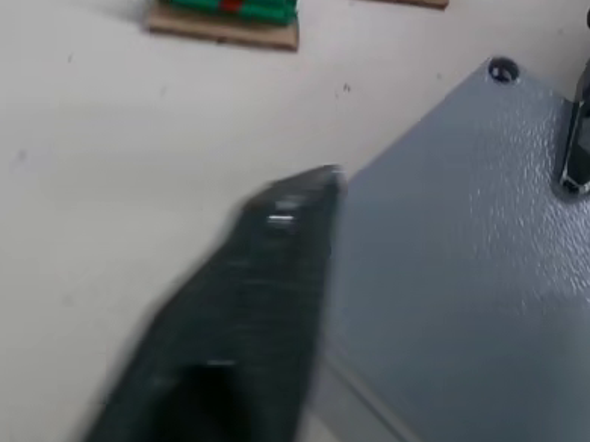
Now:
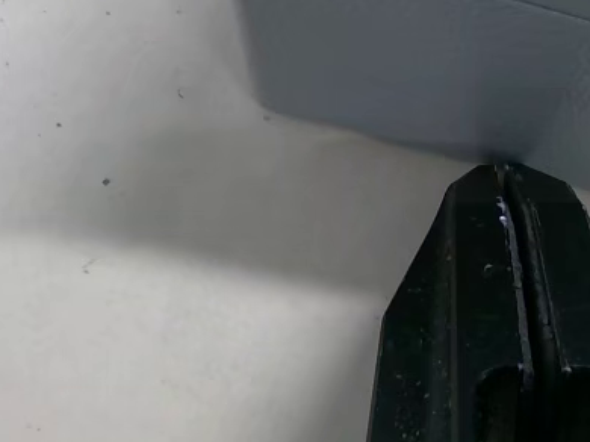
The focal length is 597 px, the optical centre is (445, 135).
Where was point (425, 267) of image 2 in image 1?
on the gripper
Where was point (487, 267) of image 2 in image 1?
on the gripper
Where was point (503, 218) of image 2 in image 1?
on the gripper
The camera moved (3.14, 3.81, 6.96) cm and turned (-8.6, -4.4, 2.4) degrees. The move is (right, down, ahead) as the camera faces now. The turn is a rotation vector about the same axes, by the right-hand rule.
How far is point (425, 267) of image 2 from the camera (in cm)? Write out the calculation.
Same point in image 1: it moves with the camera, so can't triangulate
Estimated depth ≈ 7.5 cm
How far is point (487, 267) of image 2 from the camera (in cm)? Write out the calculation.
Same point in image 1: it moves with the camera, so can't triangulate
Estimated depth ≈ 6.9 cm
